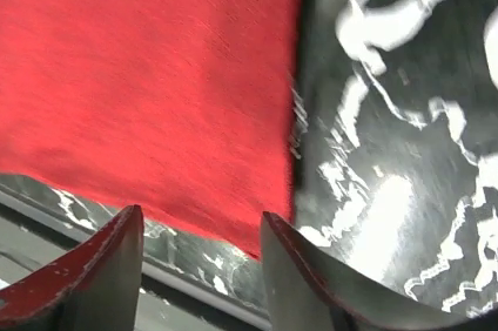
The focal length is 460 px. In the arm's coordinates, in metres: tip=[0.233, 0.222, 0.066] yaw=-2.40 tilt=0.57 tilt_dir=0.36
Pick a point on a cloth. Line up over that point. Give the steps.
Cloth: pixel (86, 32)
Going straight down, the gripper lands at: (261, 141)
Gap right in the image ≈ -0.083 m
Gap up in the image ≈ 0.030 m
Image right, in the arm's axes = (cos(yaw), sin(yaw)) = (cos(-2.40), sin(-2.40)) = (-0.737, -0.675)
Image up, in the arm's axes = (-sin(yaw), cos(yaw)) = (0.675, -0.737)
Move = gap right × image right + gap up × image up = -0.083 × (-0.737, -0.675) + 0.030 × (0.675, -0.737) = (0.081, 0.034) m
Target = tip + move = (0.233, 0.222) + (0.081, 0.034) = (0.314, 0.256) m
Distance to move = √(0.081² + 0.034²) = 0.088 m
Lined up already (within 0.02 m)? 0.088 ≥ 0.02, so no
